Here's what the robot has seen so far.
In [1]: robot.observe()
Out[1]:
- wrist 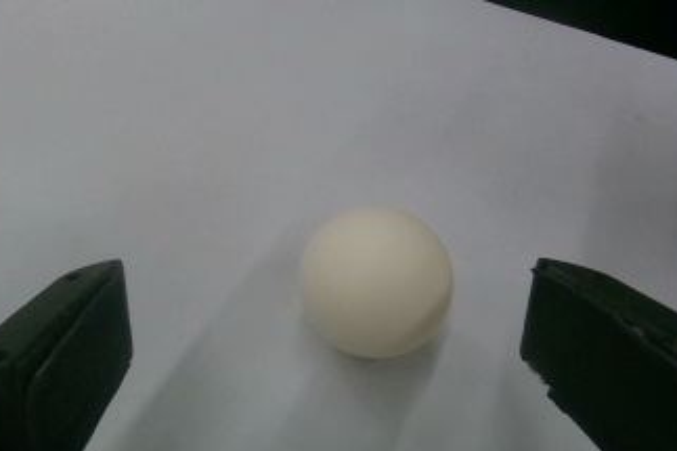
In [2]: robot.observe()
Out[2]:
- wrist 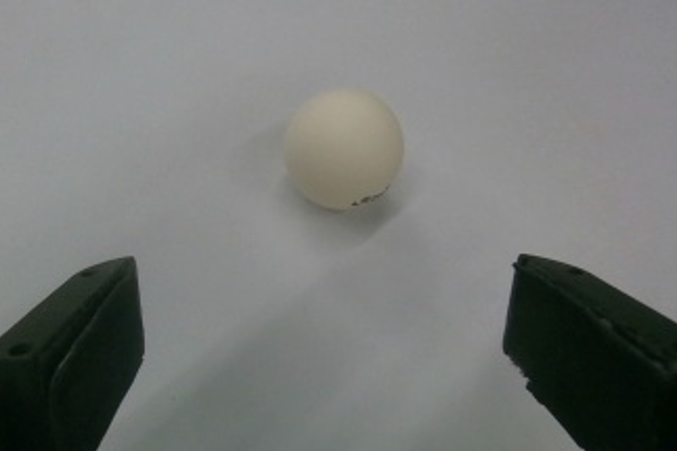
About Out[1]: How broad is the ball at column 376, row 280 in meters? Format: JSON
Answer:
{"answer_m": 0.038}
